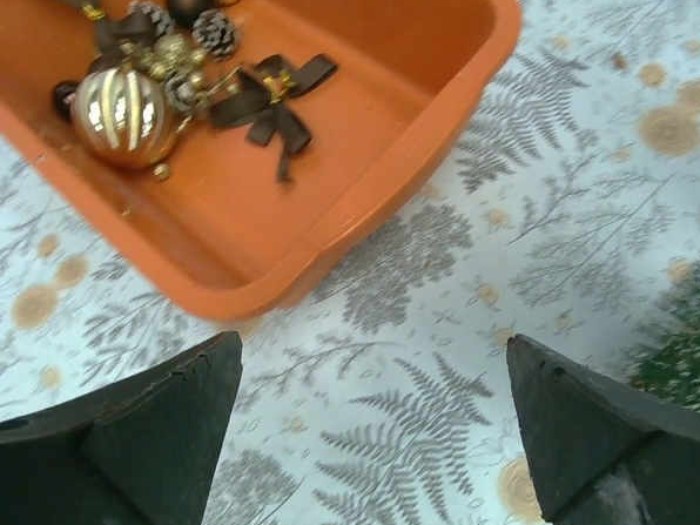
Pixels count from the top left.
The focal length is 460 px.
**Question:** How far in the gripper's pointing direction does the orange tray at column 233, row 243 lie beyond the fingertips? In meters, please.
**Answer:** 0.179m

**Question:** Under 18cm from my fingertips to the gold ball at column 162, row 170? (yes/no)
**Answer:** no

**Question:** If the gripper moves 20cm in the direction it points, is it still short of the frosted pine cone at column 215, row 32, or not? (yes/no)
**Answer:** yes

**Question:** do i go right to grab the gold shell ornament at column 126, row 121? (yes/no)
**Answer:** no

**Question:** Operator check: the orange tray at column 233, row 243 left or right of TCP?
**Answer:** left

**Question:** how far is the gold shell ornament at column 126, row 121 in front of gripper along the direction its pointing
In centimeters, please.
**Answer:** 23.3cm

